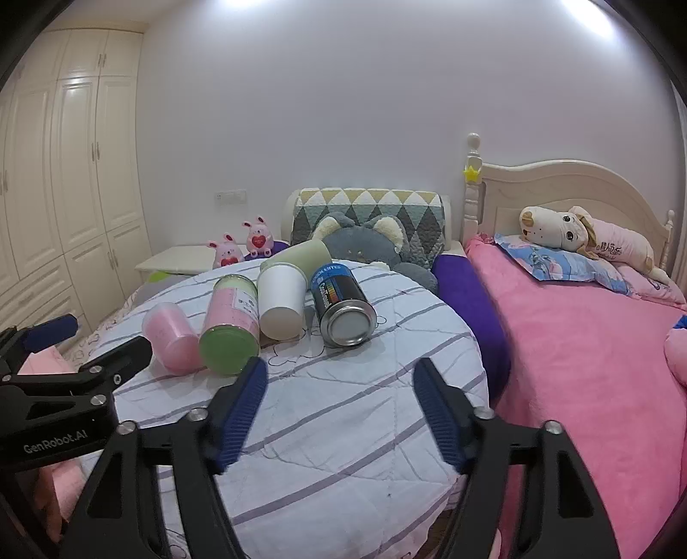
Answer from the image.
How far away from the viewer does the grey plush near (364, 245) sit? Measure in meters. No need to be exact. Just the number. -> 0.96
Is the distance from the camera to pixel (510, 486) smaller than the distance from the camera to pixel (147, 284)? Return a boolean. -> True
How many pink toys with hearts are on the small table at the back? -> There are two pink toys.
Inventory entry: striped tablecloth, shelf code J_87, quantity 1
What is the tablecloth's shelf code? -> The shelf code is J_87.
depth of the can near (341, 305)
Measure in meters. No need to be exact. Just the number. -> 0.28
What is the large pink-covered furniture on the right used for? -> Sleeping.
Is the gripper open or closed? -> The gripper is open.
